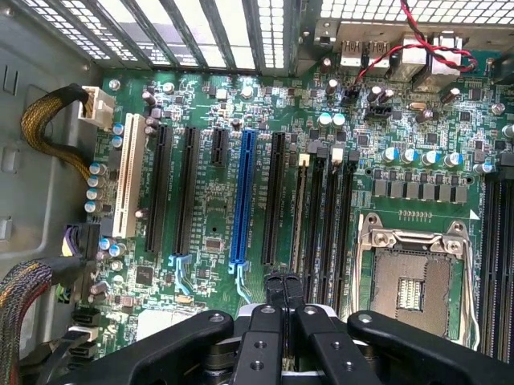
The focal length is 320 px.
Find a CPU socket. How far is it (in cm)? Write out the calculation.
Pixel: (409, 281)
Edges: (353, 273), (471, 284)
Size in pixels = sqrt((471 - 353)**2 + (284 - 273)**2) = 119 px
Real size ~ 7.5 cm
Depth = focal length * real size / size in pixels = 320 * 7.5 / 119 = 20.2 cm
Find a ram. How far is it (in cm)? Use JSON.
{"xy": [299, 217], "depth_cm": 21.4}
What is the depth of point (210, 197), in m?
0.224
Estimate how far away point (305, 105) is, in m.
0.222
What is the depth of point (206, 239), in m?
0.223
